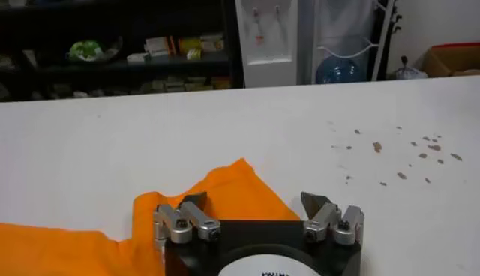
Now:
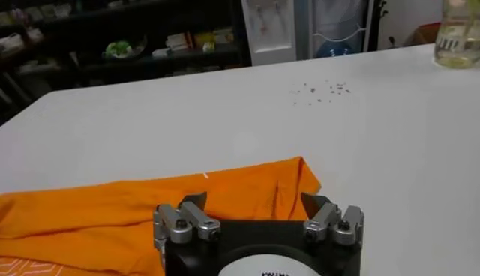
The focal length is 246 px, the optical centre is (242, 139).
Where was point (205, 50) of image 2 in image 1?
[189, 58]
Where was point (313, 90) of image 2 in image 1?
[380, 150]
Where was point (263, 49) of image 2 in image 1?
[258, 62]
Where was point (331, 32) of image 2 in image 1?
[335, 46]
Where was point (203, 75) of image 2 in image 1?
[171, 99]
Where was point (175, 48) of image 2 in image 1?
[155, 53]
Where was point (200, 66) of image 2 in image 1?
[184, 76]
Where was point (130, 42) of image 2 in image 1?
[100, 43]
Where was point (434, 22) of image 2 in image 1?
[450, 43]
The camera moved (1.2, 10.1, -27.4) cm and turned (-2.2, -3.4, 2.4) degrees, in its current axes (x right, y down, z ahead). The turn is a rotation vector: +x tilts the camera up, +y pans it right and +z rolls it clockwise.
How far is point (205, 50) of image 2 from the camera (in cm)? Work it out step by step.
In image 1: (189, 58)
Lens distortion: small
Without the rotation = (189, 58) rotated by (2.2, 3.4, -2.4) degrees = (200, 50)
Shift in x = 200 - 205 = -5 px, too small to triangulate
Depth: about 176.2 cm
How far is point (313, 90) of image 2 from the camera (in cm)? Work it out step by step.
In image 1: (380, 150)
Lens distortion: small
Without the rotation = (380, 150) rotated by (2.2, 3.4, -2.4) degrees = (400, 134)
Shift in x = 400 - 313 = 87 px
Pixels from centre = 400 - 242 = 158 px
Depth = (focal length * move right - pixels from centre * move ahead) / shift = (246 * 1.2 - 158 * (-27.4)) / 87 = (295.2 - (-4329.2)) / 87 = 4624.4 / 87 = 53.2 cm
